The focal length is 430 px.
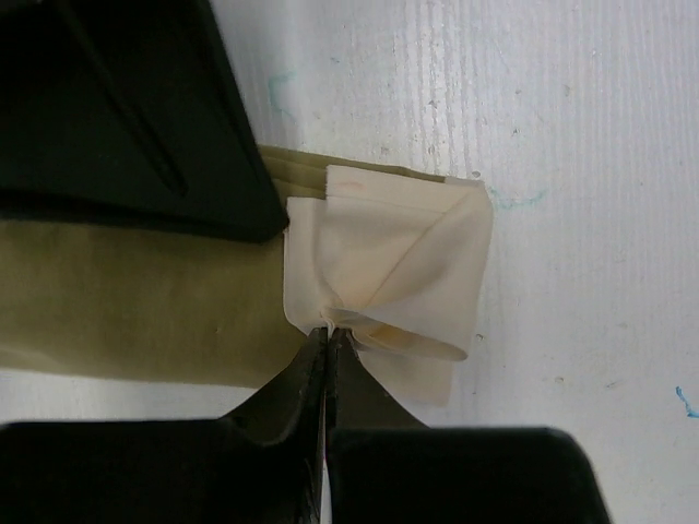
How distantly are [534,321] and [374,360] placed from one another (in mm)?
63

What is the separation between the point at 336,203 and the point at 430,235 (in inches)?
1.32

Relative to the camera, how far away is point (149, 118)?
0.323 feet

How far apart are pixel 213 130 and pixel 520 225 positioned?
11.0cm

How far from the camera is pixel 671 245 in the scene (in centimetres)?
16.1

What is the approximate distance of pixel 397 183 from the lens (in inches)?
5.65

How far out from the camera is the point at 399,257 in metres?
0.146

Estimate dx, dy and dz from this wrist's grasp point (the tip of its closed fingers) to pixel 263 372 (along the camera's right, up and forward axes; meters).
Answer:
(-0.024, -0.013, 0.001)

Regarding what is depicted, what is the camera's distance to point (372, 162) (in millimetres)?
152

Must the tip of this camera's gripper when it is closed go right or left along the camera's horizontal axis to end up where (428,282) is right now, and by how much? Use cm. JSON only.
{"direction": "right", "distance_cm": 3.3}

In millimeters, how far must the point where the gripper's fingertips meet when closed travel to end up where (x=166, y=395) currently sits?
67

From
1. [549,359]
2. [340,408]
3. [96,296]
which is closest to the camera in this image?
[340,408]

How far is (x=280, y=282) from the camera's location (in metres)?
0.145

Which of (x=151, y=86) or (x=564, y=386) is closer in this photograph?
(x=151, y=86)

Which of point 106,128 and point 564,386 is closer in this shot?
point 106,128

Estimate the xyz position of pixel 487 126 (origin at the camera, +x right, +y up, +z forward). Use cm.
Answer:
(4.7, 5.0, 15.3)

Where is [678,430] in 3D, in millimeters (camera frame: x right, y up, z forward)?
(130, -66, 169)

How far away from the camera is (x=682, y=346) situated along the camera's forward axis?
0.543 feet

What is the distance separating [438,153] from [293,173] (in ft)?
0.171

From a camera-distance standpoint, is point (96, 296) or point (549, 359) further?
point (549, 359)

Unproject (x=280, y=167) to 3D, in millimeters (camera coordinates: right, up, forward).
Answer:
(-26, 33, 145)

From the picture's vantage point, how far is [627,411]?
167 millimetres

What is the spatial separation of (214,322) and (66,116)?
3.06 inches

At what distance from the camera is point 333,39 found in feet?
0.481

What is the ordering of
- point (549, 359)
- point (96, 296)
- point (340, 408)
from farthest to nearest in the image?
point (549, 359) > point (96, 296) > point (340, 408)

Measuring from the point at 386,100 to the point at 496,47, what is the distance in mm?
44

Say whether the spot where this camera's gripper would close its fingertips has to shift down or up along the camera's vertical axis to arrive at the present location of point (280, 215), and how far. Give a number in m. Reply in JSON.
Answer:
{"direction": "up", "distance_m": 0.040}
